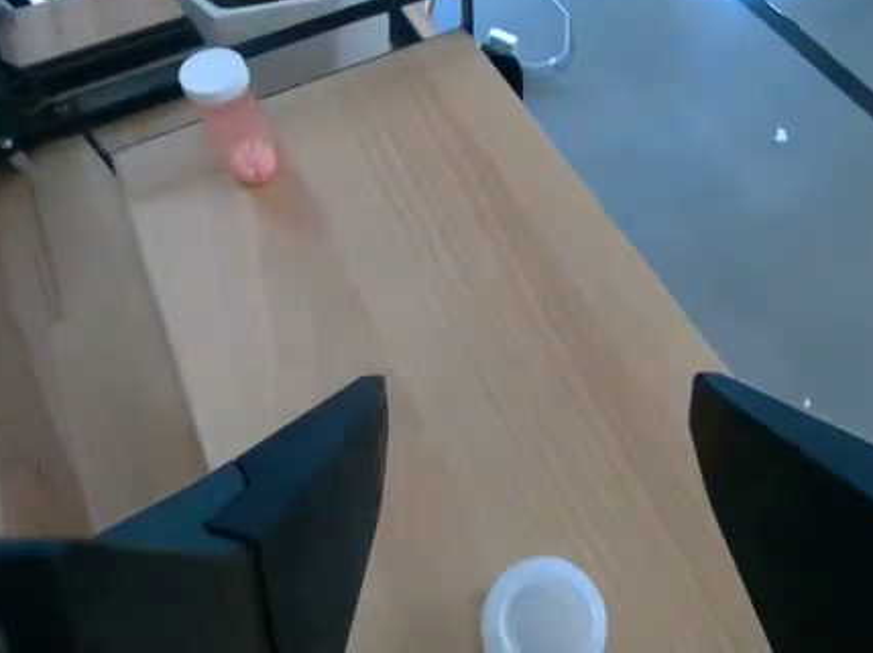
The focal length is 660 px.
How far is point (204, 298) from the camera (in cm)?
28.2
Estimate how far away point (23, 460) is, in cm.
39.3
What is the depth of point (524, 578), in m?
0.17
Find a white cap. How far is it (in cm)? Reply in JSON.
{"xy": [544, 609], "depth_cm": 16.8}
